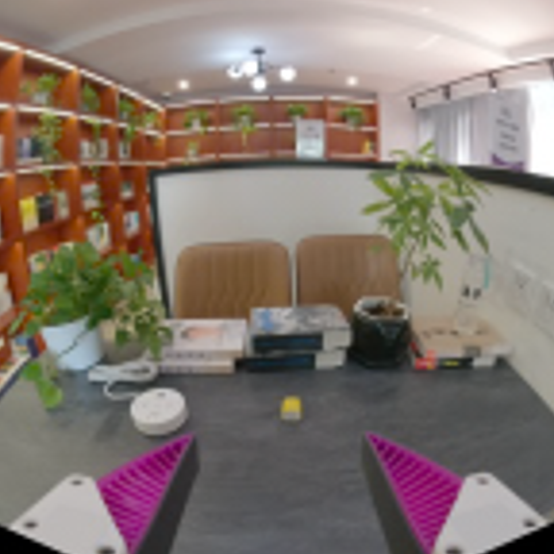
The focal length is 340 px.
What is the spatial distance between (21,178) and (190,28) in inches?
63.74

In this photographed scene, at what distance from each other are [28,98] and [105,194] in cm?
161.9

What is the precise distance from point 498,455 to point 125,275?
2.663ft

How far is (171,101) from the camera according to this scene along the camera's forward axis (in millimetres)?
4407

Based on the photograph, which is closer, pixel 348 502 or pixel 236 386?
pixel 348 502

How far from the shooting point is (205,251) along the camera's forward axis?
117.0 centimetres

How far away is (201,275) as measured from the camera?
1.18 meters

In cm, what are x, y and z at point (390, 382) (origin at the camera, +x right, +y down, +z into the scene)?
(22.8, 20.7, 62.2)

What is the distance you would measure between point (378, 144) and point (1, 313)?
192.12 inches

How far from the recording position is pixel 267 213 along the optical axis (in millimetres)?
1681

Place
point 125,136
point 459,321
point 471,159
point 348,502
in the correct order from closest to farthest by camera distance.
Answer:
point 348,502, point 459,321, point 471,159, point 125,136

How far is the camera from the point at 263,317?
0.73m

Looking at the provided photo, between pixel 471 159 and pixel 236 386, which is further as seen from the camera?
pixel 471 159

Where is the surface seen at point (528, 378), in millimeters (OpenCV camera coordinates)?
(561, 210, 561)

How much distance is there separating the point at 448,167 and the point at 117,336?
771 millimetres

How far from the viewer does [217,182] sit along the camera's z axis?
1.64 metres

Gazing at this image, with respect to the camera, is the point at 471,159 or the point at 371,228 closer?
the point at 371,228

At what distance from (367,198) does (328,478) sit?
1498 millimetres

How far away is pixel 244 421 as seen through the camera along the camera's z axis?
536 mm

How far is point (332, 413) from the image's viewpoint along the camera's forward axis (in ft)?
1.80

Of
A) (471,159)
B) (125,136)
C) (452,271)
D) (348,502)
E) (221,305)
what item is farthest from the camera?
(125,136)

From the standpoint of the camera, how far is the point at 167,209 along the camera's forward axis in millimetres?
1657

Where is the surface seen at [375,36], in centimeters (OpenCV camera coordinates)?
(78.0, -195.7, 208.5)
